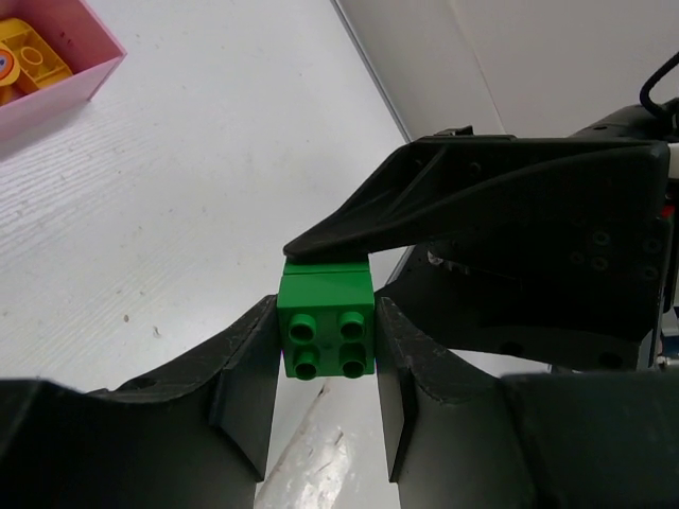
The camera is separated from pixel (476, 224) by 14.2 centimeters.
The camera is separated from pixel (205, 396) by 6.8 centimeters.
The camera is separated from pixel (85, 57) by 31.7 centimeters.
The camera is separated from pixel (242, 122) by 47.6 centimeters.
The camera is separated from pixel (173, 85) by 41.7 centimeters.
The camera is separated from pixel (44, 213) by 31.0 centimeters.
